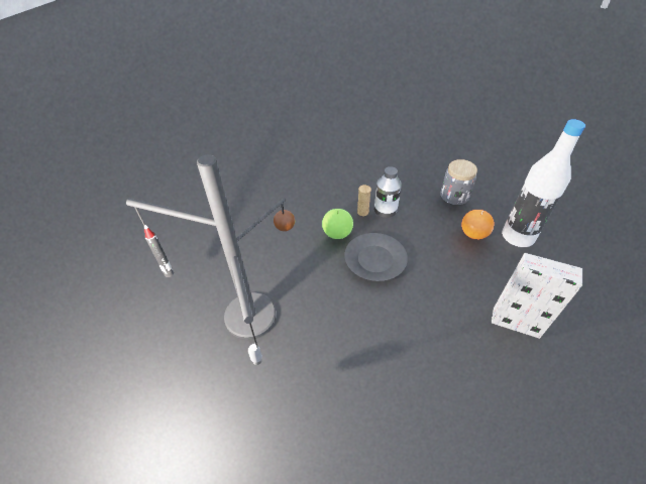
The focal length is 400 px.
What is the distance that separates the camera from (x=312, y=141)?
1.23m

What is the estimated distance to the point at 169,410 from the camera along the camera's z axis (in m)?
0.70

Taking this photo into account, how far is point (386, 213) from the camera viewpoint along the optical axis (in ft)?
3.26

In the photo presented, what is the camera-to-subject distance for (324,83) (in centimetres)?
147.1

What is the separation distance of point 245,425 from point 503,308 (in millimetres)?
512

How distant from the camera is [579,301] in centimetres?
83.4

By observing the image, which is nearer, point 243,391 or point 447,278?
point 243,391

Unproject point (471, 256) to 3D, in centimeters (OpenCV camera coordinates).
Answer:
(34.0, 3.3, 91.8)

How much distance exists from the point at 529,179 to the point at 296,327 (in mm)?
567

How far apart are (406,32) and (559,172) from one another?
4.123ft

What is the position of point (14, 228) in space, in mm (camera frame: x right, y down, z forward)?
(-768, -34, 1000)

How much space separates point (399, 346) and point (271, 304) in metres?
0.27

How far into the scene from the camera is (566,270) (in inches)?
26.22

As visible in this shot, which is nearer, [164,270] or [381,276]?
[164,270]

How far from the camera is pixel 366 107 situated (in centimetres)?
135.5

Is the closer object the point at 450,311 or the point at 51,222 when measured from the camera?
the point at 450,311

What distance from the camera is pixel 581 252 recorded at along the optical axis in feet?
3.02

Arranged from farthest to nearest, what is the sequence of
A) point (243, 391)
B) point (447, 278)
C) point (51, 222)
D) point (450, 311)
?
point (51, 222)
point (447, 278)
point (450, 311)
point (243, 391)

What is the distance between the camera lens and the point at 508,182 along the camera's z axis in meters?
1.09

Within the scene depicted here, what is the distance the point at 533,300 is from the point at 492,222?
0.25 meters

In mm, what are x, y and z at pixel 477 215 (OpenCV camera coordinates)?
(353, -61, 916)

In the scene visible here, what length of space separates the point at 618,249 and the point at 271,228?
812 millimetres

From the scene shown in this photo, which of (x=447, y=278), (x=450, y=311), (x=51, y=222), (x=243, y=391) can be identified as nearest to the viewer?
(x=243, y=391)
